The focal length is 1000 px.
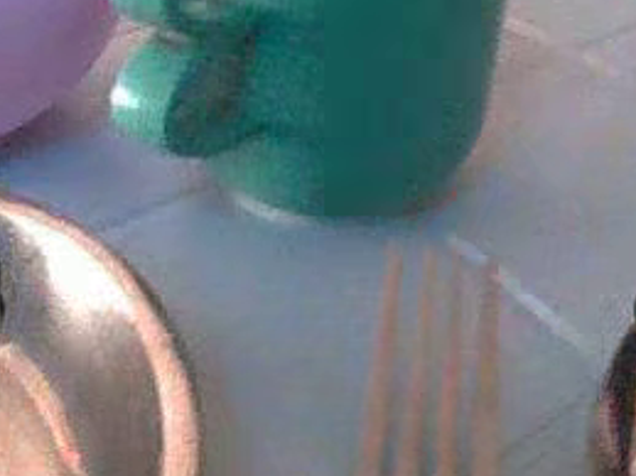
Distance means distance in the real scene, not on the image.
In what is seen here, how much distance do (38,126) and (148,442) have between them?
0.142 metres

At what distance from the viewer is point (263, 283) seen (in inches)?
8.35

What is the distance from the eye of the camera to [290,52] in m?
0.201

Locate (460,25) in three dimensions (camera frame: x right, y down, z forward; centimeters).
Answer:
(2.8, -4.3, 20.4)

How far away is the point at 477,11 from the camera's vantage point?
20.4 centimetres

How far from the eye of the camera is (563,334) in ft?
0.664

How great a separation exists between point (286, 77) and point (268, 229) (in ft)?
0.132

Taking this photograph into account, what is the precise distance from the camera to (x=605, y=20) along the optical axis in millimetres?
355

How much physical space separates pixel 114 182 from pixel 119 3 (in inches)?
2.72

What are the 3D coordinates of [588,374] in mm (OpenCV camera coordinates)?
(51, 26, 191)

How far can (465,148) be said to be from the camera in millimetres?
230

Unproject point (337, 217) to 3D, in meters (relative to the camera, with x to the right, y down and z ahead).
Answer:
(0.004, -0.005, 0.234)

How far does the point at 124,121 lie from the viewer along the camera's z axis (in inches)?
7.53

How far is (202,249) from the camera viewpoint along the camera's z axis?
0.222 meters

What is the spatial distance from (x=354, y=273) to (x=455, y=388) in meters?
0.041

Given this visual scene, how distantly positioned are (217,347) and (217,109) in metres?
0.049

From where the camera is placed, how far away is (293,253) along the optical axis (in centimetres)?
22.1

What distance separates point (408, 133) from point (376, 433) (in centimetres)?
7.1
